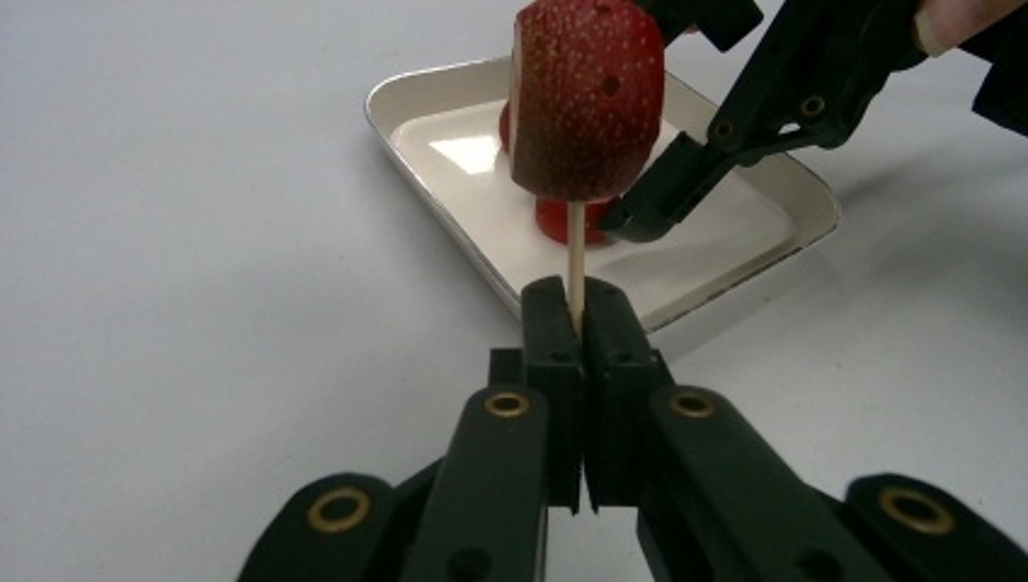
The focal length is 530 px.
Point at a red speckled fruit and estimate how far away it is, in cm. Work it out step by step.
Position in the image: (585, 98)
Edges: (510, 96), (663, 105)
Size in pixels = √((663 − 510)² + (105 − 96)²) = 153 px
True size ≈ 2.3 cm
Depth = focal length × true size / size in pixels = 530 × 2.3 / 153 = 8.0 cm
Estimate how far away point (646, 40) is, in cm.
7.5
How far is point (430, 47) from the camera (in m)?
0.28
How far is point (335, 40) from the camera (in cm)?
26.9
